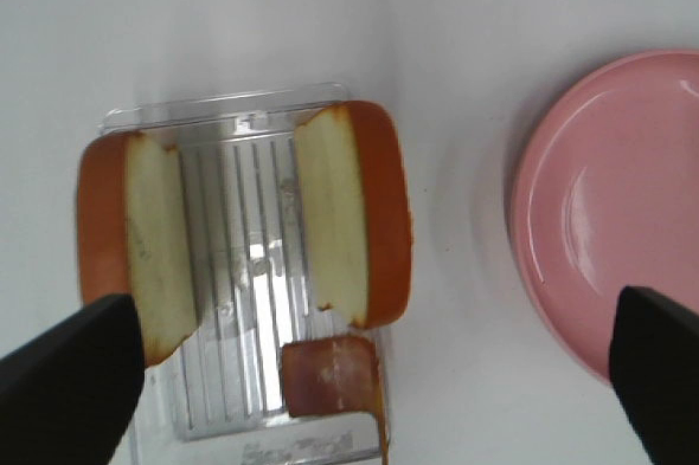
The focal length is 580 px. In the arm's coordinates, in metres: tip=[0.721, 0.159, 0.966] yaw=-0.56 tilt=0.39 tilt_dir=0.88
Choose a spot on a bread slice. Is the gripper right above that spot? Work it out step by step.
Bread slice: at (357, 217)
Spot straight below the gripper: (355, 264)
Error right in the picture ≈ 0.000 m
Error up in the picture ≈ 0.019 m
Picture right, in the arm's axes = (cos(yaw), sin(yaw)) = (cos(-0.56), sin(-0.56)) = (0.847, -0.531)
Picture up, in the arm's axes = (-sin(yaw), cos(yaw)) = (0.531, 0.847)
Move = error right × picture right + error up × picture up = 0.000 × (0.847, -0.531) + 0.019 × (0.531, 0.847) = (0.010, 0.016) m
New position = tip + move = (0.721, 0.159) + (0.010, 0.016) = (0.731, 0.175) m
Distance to move = √(0.010² + 0.016²) = 0.019 m
Lined up (within 0.02 m)? 0.019 < 0.02, so yes
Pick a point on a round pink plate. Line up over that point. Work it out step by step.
Round pink plate: at (635, 192)
Spot straight below the gripper: (355, 264)
Error right in the picture ≈ 0.182 m
Error up in the picture ≈ 0.032 m
Picture right, in the arm's axes = (cos(yaw), sin(yaw)) = (cos(-0.56), sin(-0.56)) = (0.847, -0.531)
Picture up, in the arm's axes = (-sin(yaw), cos(yaw)) = (0.531, 0.847)
Move = error right × picture right + error up × picture up = 0.182 × (0.847, -0.531) + 0.032 × (0.531, 0.847) = (0.171, -0.070) m
New position = tip + move = (0.721, 0.159) + (0.171, -0.070) = (0.892, 0.089) m
Distance to move = √(0.171² + (-0.070)²) = 0.185 m
Lined up to begin with (within 0.02 m)? 0.185 ≥ 0.02, so no
